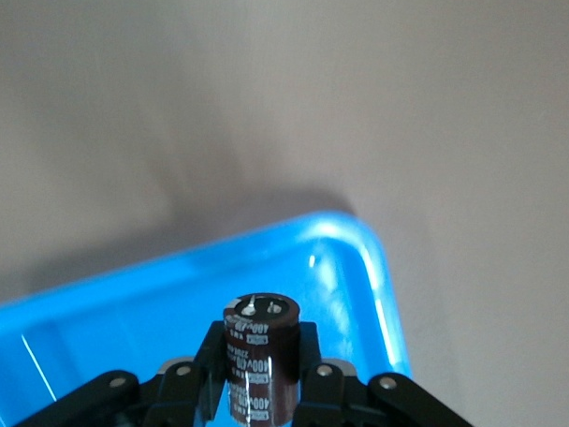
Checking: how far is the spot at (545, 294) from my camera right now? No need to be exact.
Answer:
25 centimetres.
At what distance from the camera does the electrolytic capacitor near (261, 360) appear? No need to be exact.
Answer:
13 centimetres.
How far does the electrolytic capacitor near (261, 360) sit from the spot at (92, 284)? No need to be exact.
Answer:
12 centimetres.
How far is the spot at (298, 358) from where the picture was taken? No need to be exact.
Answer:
14 centimetres.
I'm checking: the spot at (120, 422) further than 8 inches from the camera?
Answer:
Nope.
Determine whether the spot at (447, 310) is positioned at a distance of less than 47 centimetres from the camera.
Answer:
Yep.
